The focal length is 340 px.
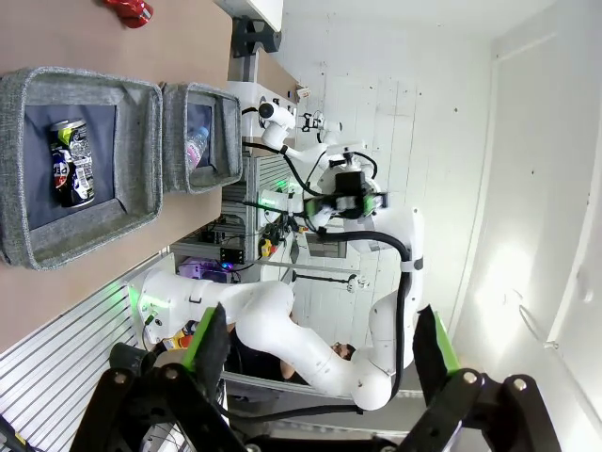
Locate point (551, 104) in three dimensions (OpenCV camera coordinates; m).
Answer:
(1.799, -0.920, 1.923)

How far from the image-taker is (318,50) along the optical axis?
3.102 m

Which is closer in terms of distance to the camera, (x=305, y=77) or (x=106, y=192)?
(x=106, y=192)

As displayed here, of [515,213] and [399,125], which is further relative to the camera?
[399,125]

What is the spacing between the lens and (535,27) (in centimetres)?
200.2

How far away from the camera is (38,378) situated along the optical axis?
45.9 centimetres

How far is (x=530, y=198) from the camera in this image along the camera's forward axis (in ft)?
7.347

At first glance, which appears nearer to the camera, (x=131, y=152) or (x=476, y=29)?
(x=131, y=152)

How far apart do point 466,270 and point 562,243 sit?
1536 mm

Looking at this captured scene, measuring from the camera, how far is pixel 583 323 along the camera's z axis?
1464 millimetres

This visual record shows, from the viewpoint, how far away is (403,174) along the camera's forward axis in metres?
3.212

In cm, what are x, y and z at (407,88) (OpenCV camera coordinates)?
(99.0, -137.8, 303.6)

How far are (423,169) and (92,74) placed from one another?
319.9 cm

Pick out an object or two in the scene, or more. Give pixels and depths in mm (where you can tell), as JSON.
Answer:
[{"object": "dark can", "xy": [71, 163], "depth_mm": 360}, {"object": "red can", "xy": [130, 10]}, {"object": "bottle", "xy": [195, 145]}]

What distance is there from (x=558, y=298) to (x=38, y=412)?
2.517m

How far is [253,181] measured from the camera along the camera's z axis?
1856mm

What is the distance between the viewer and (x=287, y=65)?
3203 millimetres

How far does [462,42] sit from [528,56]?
78.7 cm
